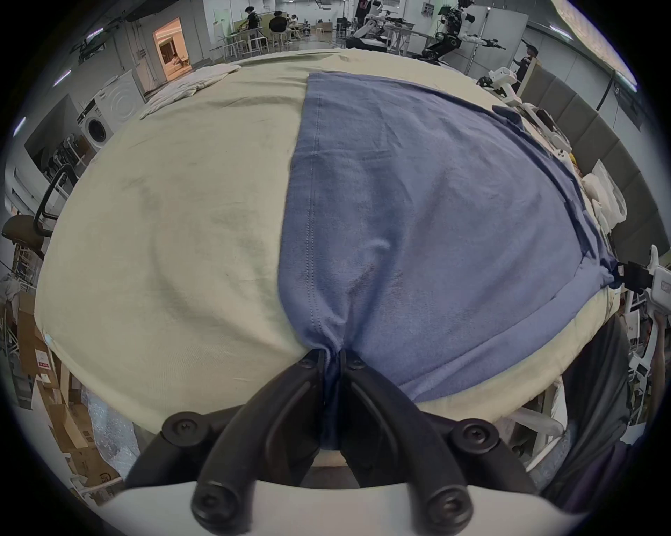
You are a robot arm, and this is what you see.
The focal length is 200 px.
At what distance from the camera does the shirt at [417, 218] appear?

16.6 cm

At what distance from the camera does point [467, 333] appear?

13.8 cm

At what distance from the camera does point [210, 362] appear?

12.0 cm

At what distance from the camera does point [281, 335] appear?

13.2 cm

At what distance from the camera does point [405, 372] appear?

12.5 cm

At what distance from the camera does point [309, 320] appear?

13.2 cm

